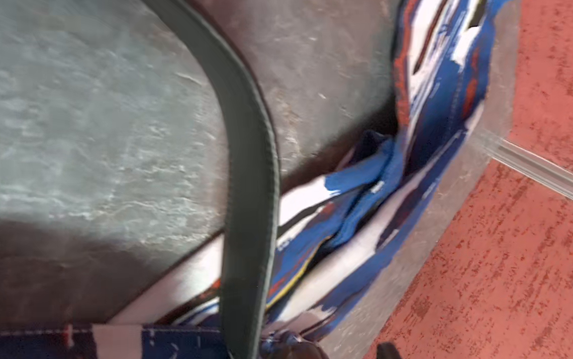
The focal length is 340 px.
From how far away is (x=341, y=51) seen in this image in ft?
0.58

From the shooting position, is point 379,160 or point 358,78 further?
point 379,160

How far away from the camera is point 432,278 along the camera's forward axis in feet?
2.14

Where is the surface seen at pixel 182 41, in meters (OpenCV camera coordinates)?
(-0.035, -0.044, 0.122)

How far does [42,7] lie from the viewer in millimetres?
95

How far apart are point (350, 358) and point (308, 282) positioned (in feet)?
1.27

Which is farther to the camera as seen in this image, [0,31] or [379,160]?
[379,160]

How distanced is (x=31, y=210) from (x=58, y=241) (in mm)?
15

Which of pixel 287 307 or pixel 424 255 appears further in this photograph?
pixel 424 255

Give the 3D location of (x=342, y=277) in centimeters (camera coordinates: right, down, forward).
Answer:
(4.5, 7.2, 26.4)

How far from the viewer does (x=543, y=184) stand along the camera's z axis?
58.4 cm

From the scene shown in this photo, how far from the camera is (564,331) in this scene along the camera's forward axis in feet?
1.72

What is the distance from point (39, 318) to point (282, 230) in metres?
0.11

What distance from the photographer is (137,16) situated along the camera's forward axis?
0.359 ft

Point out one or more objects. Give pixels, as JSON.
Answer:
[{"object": "belt", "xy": [249, 162]}]

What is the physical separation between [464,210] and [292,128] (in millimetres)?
604

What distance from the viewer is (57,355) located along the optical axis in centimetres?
13.7

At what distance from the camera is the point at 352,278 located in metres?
0.27
